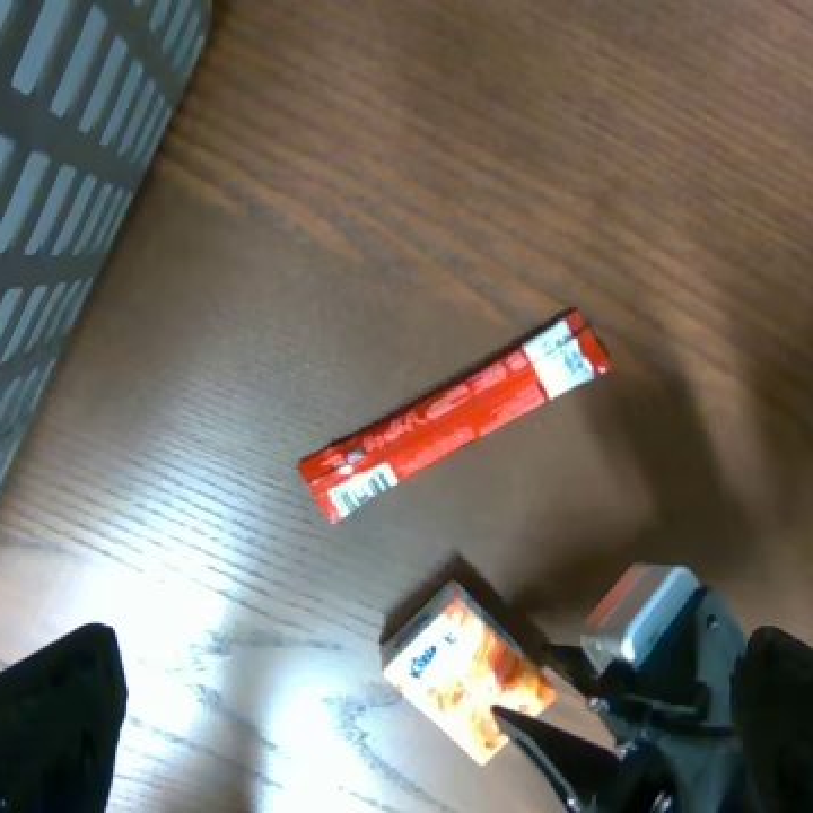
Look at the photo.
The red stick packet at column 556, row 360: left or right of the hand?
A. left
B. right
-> B
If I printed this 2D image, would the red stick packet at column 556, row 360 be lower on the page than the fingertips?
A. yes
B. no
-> B
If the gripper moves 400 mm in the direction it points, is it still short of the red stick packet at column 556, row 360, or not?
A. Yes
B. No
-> B
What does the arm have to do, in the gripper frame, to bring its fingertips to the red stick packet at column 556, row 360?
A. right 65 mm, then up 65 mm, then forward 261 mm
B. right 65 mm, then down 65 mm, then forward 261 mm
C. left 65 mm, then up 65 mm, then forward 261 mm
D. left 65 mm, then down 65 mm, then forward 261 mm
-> B
